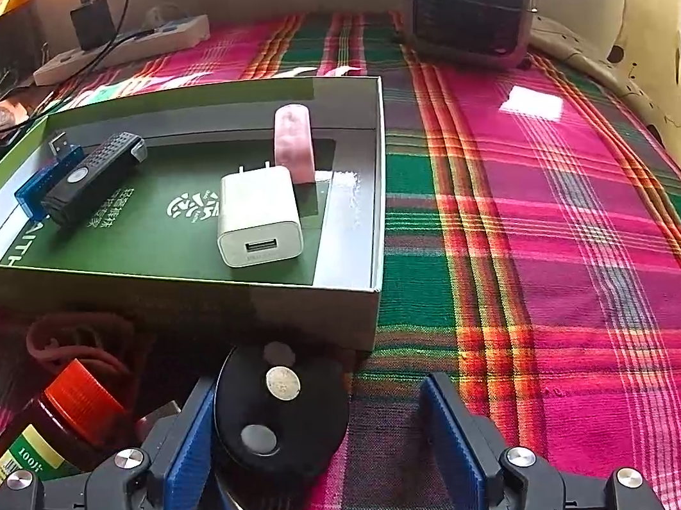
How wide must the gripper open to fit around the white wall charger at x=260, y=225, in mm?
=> 31 mm
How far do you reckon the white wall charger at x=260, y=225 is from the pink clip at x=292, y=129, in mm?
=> 64 mm
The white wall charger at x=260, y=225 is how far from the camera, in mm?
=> 147 mm
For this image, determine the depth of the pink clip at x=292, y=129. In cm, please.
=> 18.3 cm
